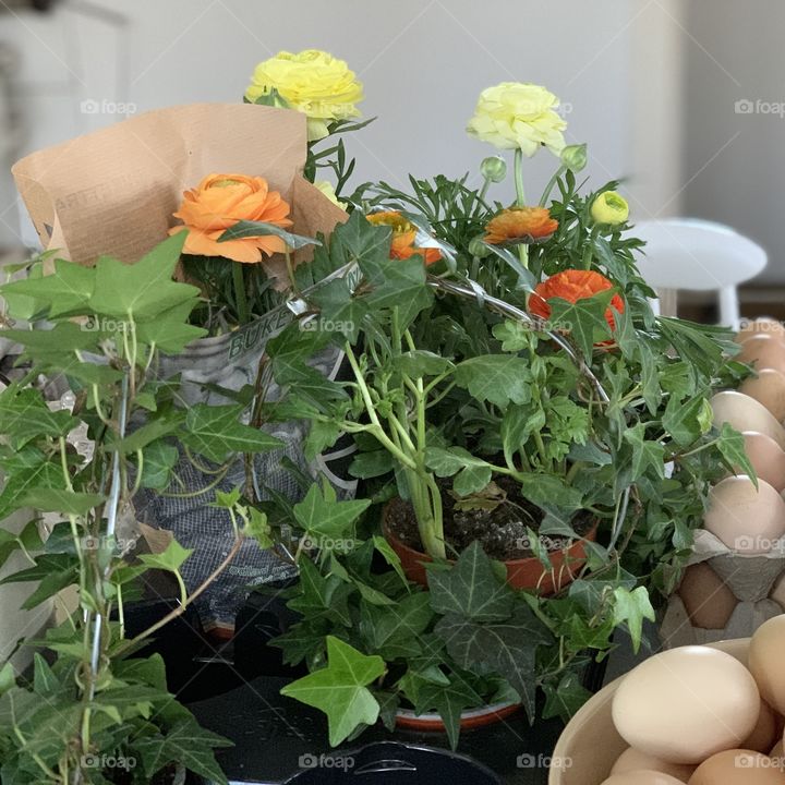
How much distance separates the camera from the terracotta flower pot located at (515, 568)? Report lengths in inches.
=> That's 27.8 inches.
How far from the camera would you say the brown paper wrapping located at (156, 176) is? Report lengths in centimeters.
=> 70.0 centimeters.
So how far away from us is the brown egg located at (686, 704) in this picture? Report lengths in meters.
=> 0.661 meters, roughly.
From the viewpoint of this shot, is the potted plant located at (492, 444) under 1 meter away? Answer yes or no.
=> Yes
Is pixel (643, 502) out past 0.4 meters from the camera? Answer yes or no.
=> Yes
